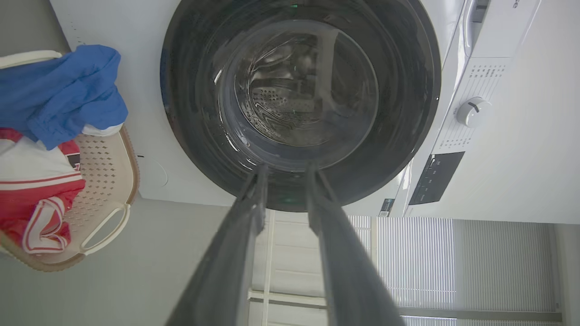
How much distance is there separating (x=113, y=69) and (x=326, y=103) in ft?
1.286

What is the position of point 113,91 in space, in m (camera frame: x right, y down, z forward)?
(-0.303, -0.115, 0.378)

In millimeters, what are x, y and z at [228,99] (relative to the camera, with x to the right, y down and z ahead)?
(-126, -123, 467)

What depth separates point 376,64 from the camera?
385 mm

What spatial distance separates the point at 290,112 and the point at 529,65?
0.465m

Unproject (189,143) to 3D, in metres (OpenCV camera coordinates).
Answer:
(-0.204, -0.029, 0.459)

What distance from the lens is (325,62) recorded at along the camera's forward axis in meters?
0.425

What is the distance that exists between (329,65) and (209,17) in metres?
0.223

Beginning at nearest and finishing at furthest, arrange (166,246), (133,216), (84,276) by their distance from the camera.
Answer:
(84,276) < (133,216) < (166,246)

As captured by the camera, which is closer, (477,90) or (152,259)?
(477,90)

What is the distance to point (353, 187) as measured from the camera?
19.28 inches

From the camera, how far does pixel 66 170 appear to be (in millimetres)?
365

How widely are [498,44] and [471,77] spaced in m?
0.064

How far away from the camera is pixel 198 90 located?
0.414 m

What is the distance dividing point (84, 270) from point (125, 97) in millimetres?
425

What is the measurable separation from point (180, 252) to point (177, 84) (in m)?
0.788

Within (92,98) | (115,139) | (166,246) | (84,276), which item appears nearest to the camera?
(92,98)

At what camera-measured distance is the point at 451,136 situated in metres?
0.463

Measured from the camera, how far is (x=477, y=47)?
363mm

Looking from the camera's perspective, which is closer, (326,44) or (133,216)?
(326,44)

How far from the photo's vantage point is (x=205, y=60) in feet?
1.272

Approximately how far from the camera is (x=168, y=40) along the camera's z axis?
361 mm
